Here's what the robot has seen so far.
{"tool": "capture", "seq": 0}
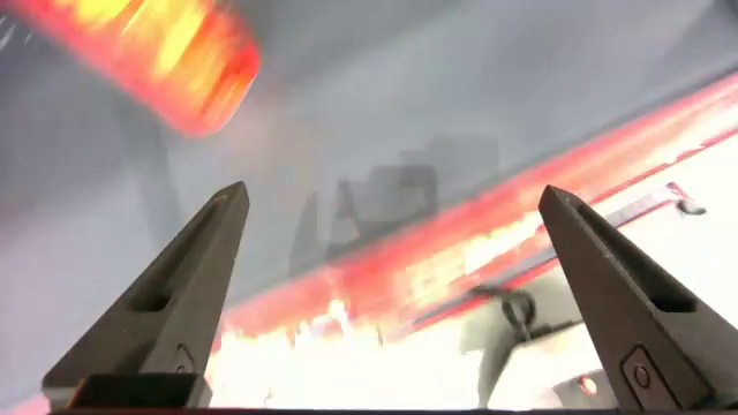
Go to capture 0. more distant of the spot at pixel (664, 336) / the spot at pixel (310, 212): The spot at pixel (310, 212)
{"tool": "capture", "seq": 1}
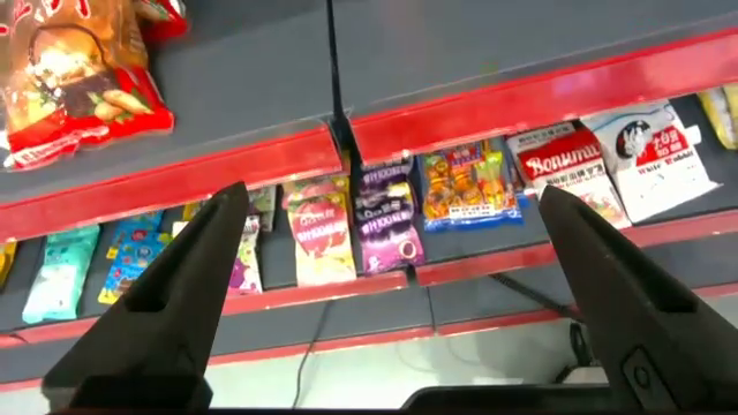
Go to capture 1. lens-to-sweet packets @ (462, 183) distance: 25.7 in
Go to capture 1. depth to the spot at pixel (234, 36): 14.8 in
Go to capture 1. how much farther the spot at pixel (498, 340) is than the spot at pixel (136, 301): 35.8 in
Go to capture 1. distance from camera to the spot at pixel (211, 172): 12.8 in
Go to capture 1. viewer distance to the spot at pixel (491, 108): 11.1 in
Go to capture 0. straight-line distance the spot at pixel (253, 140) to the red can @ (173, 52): 2.9 in
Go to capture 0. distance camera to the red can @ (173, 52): 9.4 in
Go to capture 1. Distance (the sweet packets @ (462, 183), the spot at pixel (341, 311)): 21.8 in
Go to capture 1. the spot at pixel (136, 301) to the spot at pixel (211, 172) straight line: 10.4 in
